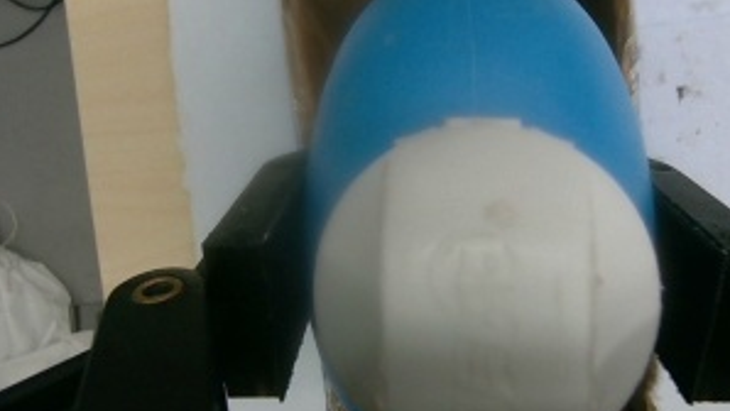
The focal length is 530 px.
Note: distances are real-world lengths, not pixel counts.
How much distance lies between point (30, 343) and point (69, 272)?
0.160 m

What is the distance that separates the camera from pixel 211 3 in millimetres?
340

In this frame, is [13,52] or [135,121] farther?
[13,52]

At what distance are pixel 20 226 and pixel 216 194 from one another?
1023 millimetres

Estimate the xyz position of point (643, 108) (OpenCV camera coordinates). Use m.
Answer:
(0.159, -0.055, 0.287)

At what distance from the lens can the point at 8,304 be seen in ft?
3.784

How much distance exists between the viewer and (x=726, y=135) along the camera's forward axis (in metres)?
0.280

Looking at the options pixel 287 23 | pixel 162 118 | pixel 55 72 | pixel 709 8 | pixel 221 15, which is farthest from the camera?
pixel 55 72

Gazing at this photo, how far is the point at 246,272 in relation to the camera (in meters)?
0.075

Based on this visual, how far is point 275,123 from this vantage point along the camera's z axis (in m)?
0.336

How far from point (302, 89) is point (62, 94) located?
3.791ft

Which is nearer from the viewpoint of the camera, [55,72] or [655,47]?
[655,47]

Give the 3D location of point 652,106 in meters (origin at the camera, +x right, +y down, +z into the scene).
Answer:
(0.164, -0.056, 0.286)

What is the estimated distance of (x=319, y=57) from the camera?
175 mm

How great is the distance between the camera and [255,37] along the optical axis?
33.5 centimetres

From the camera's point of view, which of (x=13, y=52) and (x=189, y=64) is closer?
(x=189, y=64)

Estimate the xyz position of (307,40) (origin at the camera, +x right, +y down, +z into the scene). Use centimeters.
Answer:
(-1.8, -5.2, 16.6)

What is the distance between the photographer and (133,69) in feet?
1.216

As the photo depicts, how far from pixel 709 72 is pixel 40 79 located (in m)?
1.234

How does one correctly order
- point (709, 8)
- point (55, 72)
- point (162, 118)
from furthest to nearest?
point (55, 72) → point (162, 118) → point (709, 8)

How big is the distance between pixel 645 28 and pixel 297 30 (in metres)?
0.223

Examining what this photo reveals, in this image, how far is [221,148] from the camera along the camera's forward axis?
0.348 meters

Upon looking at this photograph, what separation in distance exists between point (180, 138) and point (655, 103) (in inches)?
11.65
